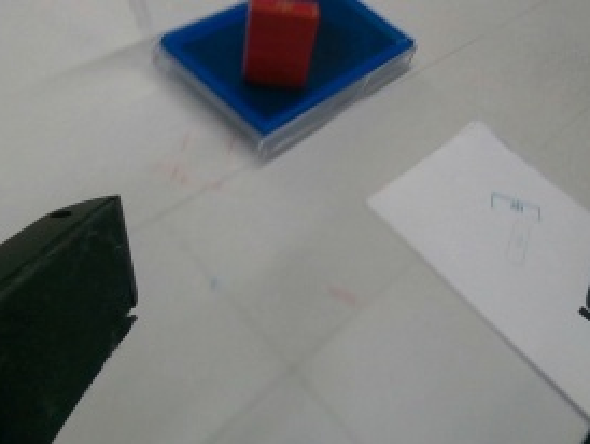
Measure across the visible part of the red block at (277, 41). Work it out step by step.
Physical span: about 3.3 cm
Edge pixels: (246, 38), (313, 46)
Span in pixels = sqrt((313 - 246)^2 + (46 - 38)^2) = 67 px
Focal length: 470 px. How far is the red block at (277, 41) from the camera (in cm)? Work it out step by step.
Distance = focal length * physical span / span in pixels = 470 * 3.3 / 67 = 23.1 cm
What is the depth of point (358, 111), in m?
0.275
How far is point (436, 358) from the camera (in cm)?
20.5
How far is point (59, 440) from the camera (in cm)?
15.9
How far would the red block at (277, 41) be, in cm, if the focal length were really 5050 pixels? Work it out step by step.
Distance = focal length * physical span / span in pixels = 5050 * 3.3 / 67 = 248.7 cm
